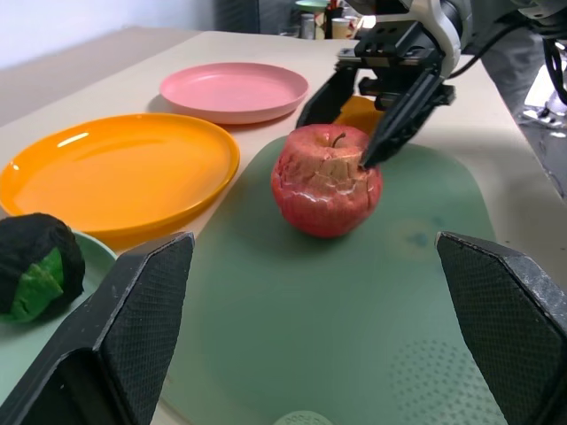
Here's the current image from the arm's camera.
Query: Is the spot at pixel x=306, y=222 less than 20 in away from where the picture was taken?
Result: yes
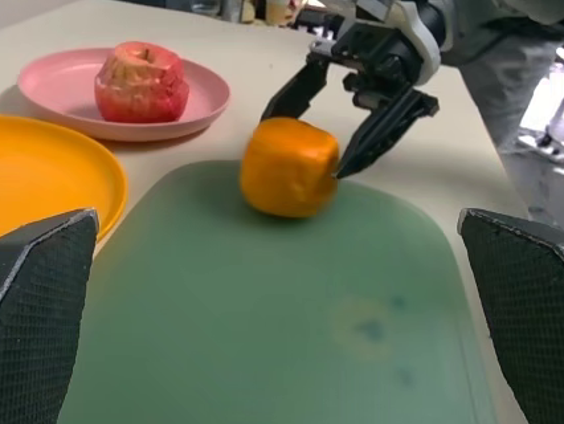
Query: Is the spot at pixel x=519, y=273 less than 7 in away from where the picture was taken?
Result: yes
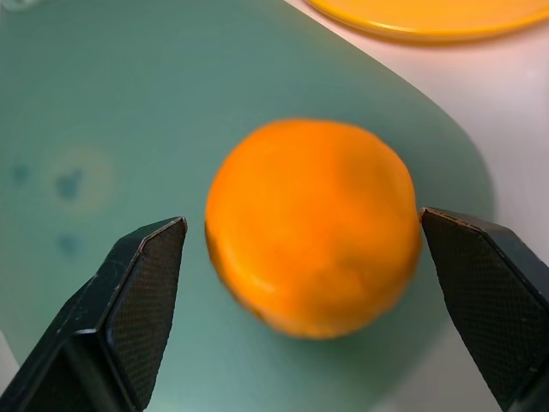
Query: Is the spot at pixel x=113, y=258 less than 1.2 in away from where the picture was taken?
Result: no
